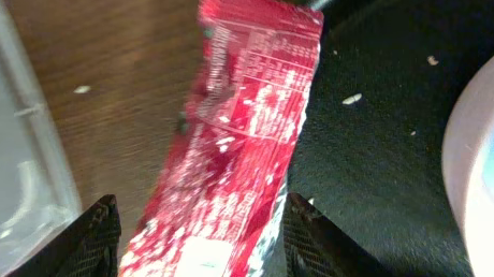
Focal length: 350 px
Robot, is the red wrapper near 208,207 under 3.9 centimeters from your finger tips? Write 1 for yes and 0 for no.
1

